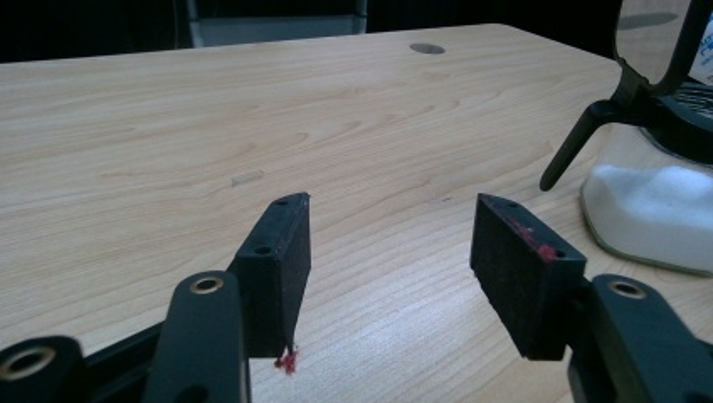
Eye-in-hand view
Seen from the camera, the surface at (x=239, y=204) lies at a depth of 22.0 centimetres.
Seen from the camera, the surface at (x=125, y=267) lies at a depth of 17.6 centimetres.
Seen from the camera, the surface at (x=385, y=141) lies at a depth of 29.1 centimetres.
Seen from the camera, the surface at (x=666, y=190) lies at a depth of 19.2 centimetres.
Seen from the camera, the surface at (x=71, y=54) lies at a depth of 129.7 centimetres.
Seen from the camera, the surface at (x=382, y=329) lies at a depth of 16.2 centimetres.
